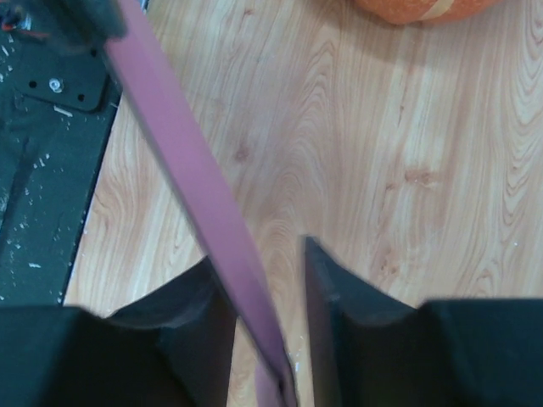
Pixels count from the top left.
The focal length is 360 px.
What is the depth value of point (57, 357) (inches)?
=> 1.2 inches
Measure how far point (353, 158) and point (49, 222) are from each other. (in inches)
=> 10.7 inches
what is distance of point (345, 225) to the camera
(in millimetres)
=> 337 millimetres
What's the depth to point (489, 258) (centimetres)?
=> 35.1 centimetres
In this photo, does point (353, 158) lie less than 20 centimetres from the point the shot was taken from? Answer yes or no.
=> No
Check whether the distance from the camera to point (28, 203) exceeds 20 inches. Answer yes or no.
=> No
